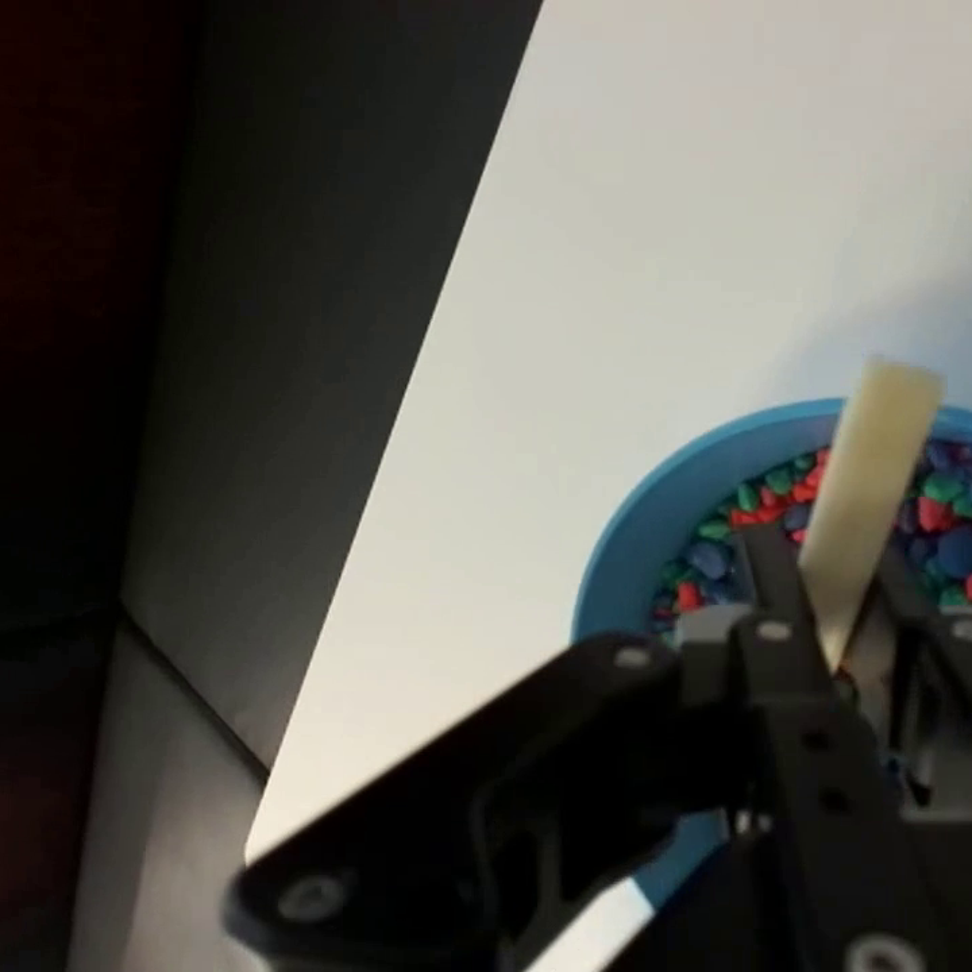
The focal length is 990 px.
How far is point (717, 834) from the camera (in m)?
0.277
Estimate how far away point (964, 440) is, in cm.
20.6
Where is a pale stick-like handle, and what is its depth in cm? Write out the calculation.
Location: (890, 407)
Edges: (818, 496), (892, 524)
Size in pixels = √((892 − 818)² + (524 − 496)²) = 79 px
Physical size ≈ 1.2 cm
Distance = focal length × physical size ÷ size in pixels = 990 × 1.2 ÷ 79 = 15.0 cm
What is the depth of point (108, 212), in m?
0.831
